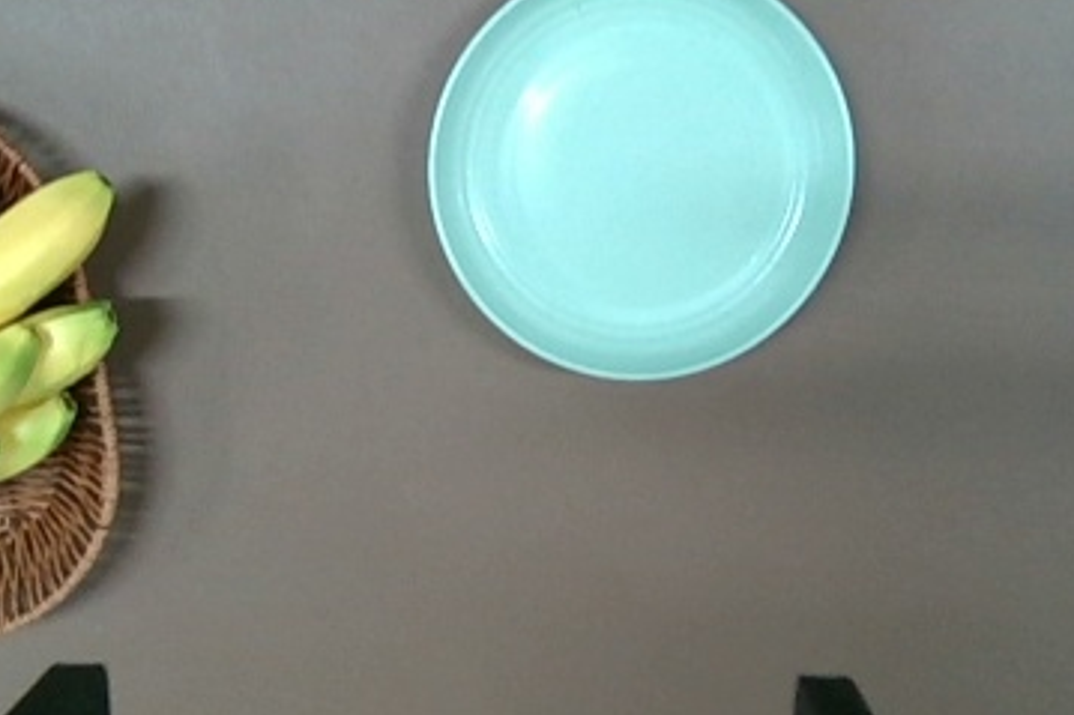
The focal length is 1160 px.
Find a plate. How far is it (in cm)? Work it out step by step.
Pixel: (641, 133)
Edge pixels: (429, 166), (854, 166)
Apparent size = 854 − 429 = 425 px
Real size ≈ 19.8 cm
Distance = focal length × real size ÷ apparent size = 1160 × 19.8 ÷ 425 = 54.0 cm
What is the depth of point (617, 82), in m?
0.552
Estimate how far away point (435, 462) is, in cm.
59.3
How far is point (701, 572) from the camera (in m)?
0.600
